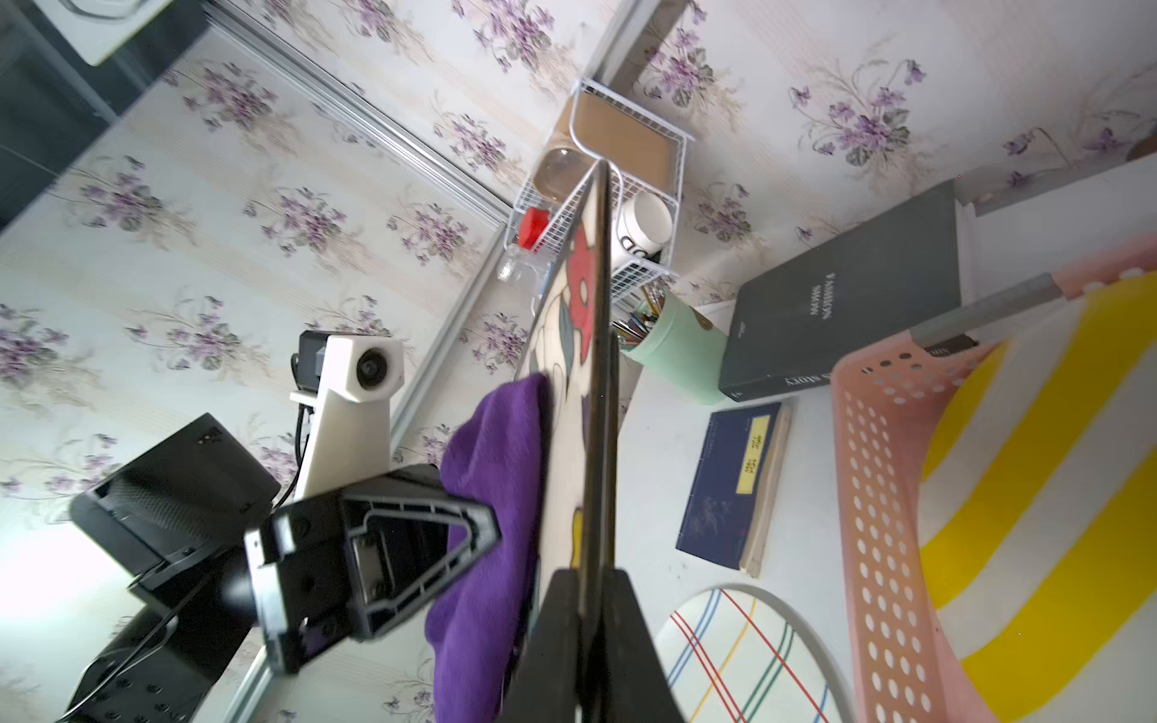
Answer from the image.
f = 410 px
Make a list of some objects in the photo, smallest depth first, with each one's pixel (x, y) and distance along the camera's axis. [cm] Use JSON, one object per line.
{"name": "pink plastic basket", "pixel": [890, 394], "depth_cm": 36.4}
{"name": "black book", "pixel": [898, 270], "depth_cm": 40.9}
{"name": "white mug", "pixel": [643, 224], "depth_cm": 46.5}
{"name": "blue book", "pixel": [737, 472], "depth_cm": 50.3}
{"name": "green pencil cup", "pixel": [683, 347], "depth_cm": 57.0}

